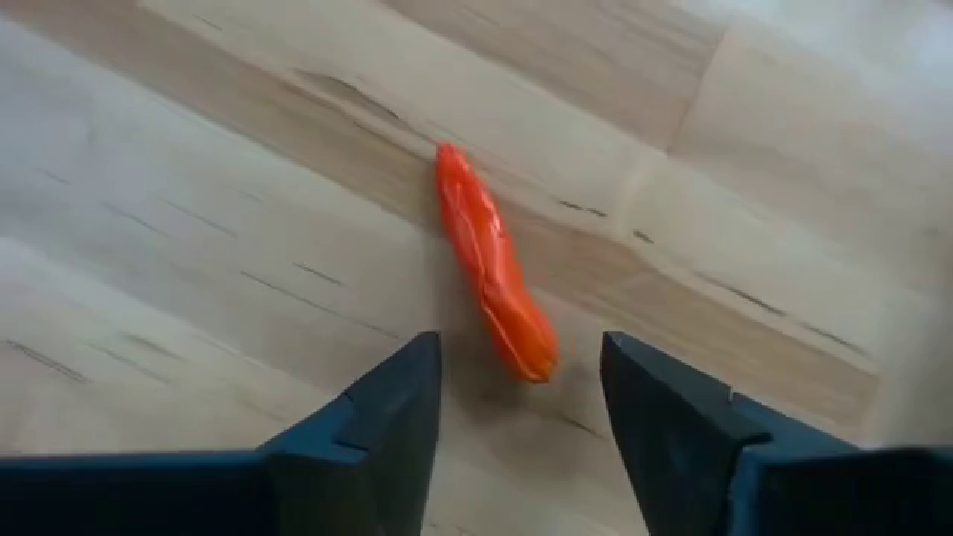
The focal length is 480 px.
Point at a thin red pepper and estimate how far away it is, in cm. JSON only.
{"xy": [524, 337], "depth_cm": 10.6}
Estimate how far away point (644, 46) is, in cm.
12.5
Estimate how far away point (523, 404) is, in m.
0.12
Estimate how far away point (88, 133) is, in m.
0.11
